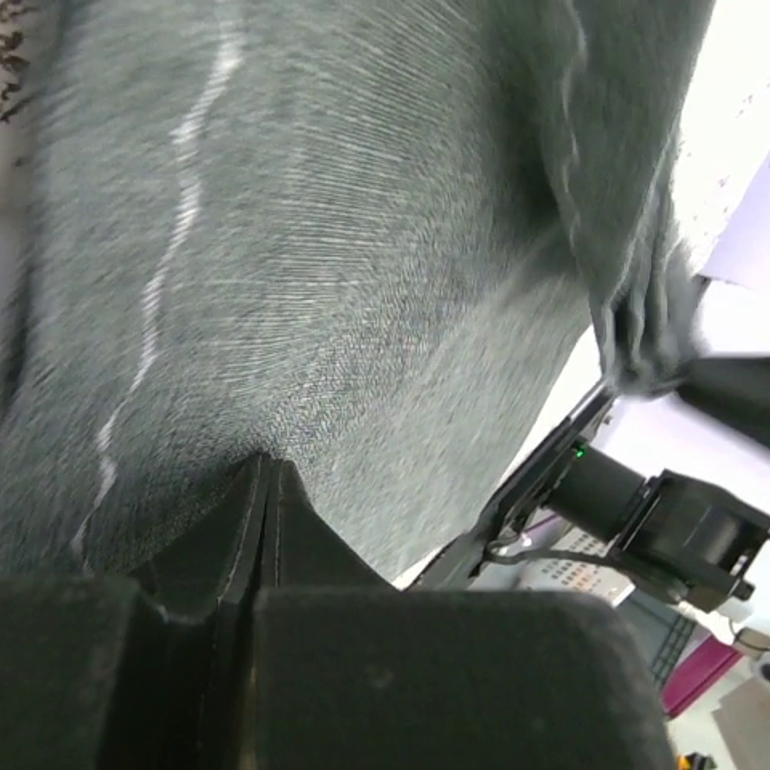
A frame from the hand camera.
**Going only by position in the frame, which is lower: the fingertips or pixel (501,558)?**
Pixel (501,558).

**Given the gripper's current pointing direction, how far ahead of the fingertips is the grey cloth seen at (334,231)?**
About 0.020 m.

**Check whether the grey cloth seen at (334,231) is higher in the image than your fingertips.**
Yes.

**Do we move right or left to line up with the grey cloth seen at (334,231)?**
Right.

